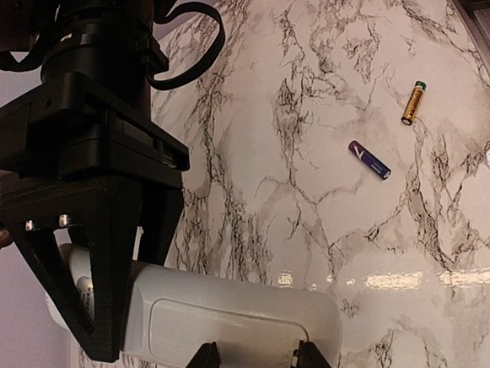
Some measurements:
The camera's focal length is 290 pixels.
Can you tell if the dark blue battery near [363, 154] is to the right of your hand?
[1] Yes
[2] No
[1]
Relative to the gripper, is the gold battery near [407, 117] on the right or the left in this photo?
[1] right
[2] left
[1]
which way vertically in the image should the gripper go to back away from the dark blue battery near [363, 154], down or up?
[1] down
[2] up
[1]
